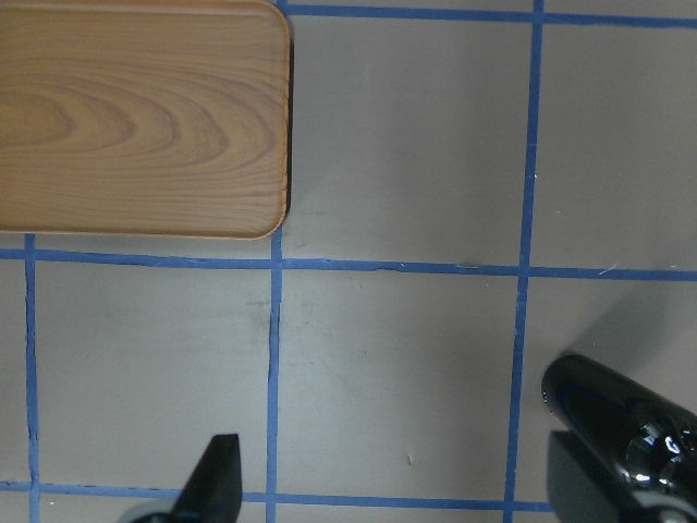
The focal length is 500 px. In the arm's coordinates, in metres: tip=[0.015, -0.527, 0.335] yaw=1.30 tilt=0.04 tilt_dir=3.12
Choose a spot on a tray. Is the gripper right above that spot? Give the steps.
Tray: pixel (141, 116)
Spot straight below the gripper: (368, 299)
Gap right in the picture ≈ -0.215 m
Gap up in the picture ≈ 0.180 m
Picture right, in the arm's axes = (cos(yaw), sin(yaw)) = (cos(1.30), sin(1.30)) = (0.267, 0.964)
Picture up, in the arm's axes = (-sin(yaw), cos(yaw)) = (-0.964, 0.267)
Move = gap right · picture right + gap up · picture up = -0.215 · (0.267, 0.964) + 0.180 · (-0.964, 0.267) = (-0.231, -0.159) m
New position = tip + move = (0.015, -0.527) + (-0.231, -0.159) = (-0.216, -0.686) m
Length of the move = √((-0.231)² + (-0.159)²) = 0.280 m
Lined up (within 0.02 m)? 0.280 ≥ 0.02, so no
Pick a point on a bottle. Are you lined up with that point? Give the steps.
Bottle: pixel (621, 430)
Spot straight below the gripper: (368, 299)
Gap right in the picture ≈ 0.179 m
Gap up in the picture ≈ -0.079 m
Picture right, in the arm's axes = (cos(yaw), sin(yaw)) = (cos(1.30), sin(1.30)) = (0.267, 0.964)
Picture up, in the arm's axes = (-sin(yaw), cos(yaw)) = (-0.964, 0.267)
Move = gap right · picture right + gap up · picture up = 0.179 · (0.267, 0.964) + (-0.079) · (-0.964, 0.267) = (0.124, 0.151) m
New position = tip + move = (0.015, -0.527) + (0.124, 0.151) = (0.139, -0.376) m
Length of the move = √(0.124² + 0.151²) = 0.195 m
Lined up (within 0.02 m)? 0.195 ≥ 0.02, so no
